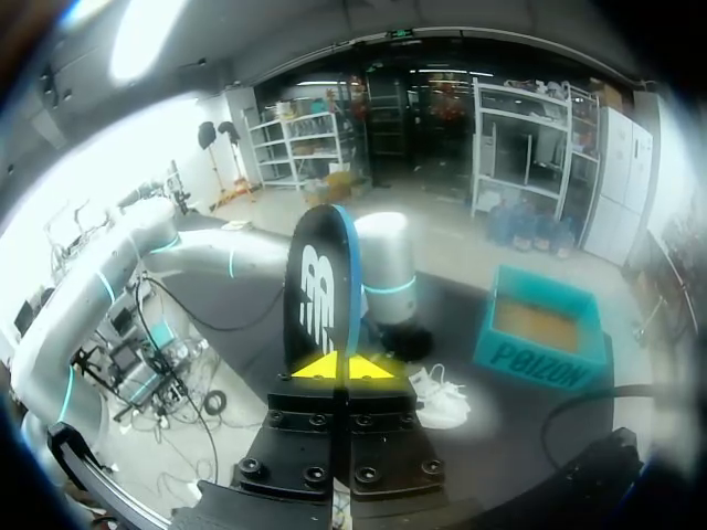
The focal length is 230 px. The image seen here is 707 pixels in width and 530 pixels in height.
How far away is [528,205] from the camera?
193.1cm

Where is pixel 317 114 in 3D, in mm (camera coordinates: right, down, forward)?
(-440, -2365, 3025)

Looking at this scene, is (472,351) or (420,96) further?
(420,96)

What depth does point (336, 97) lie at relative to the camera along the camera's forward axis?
9.551 feet

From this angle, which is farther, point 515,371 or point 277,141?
point 277,141

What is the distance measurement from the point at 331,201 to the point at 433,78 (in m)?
3.009

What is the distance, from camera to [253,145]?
4.368m

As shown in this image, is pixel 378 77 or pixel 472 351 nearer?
pixel 472 351

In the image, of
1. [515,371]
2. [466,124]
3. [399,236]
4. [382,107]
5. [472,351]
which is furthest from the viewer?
[382,107]

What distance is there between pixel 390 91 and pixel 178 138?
14.341 feet

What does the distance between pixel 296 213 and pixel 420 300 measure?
3042 mm

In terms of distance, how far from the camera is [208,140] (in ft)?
11.144

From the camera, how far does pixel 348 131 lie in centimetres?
321.6

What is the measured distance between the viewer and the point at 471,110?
2.497 metres

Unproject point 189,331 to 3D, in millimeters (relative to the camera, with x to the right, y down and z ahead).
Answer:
(-1446, 593, 1746)

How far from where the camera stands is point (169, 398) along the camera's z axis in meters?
1.198

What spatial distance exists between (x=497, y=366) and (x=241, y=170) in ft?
17.575

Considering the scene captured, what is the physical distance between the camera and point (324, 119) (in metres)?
3.097

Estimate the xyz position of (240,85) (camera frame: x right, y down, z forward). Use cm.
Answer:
(-233.1, -401.1, 357.3)

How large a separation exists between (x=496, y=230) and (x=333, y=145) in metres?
2.757

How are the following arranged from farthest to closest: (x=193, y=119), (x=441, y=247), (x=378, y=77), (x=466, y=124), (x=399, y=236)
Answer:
1. (x=378, y=77)
2. (x=193, y=119)
3. (x=466, y=124)
4. (x=441, y=247)
5. (x=399, y=236)

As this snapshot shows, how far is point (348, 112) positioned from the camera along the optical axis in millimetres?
3028

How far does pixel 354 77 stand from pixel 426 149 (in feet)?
7.367
